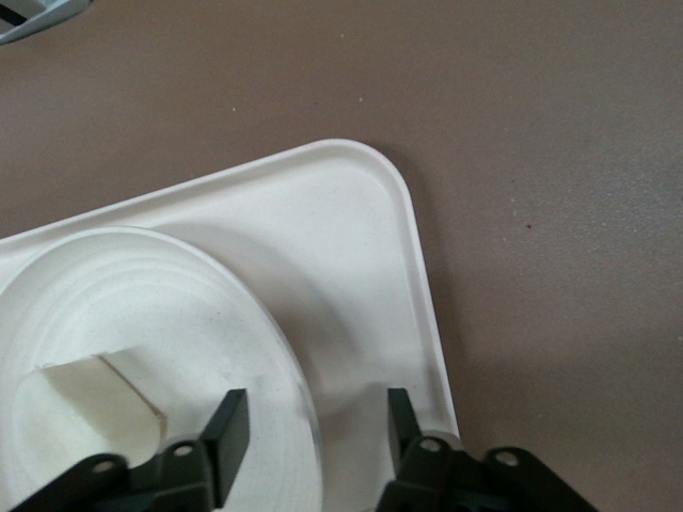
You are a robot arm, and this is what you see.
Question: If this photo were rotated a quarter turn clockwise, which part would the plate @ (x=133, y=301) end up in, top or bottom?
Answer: top

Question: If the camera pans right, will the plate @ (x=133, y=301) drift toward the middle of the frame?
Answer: no

